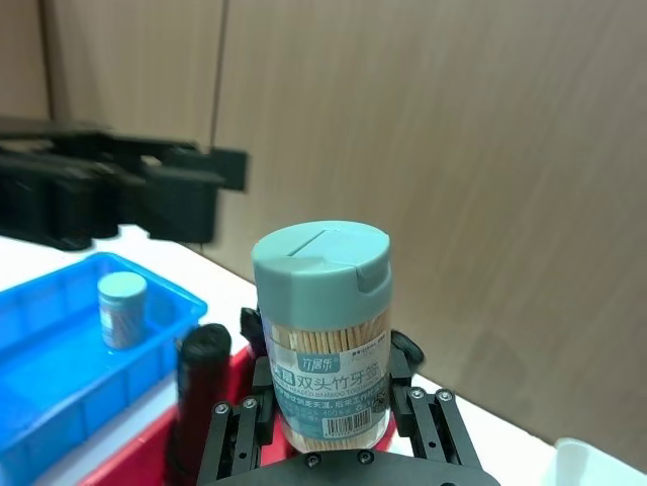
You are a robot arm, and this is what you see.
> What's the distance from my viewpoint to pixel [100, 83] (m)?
0.673 meters
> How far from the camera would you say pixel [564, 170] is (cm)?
39.5 centimeters
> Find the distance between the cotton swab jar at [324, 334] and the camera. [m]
0.115 meters
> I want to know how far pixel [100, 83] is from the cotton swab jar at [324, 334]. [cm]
73.7 centimeters
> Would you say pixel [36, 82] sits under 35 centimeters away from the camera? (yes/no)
no
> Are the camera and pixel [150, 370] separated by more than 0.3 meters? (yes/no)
yes
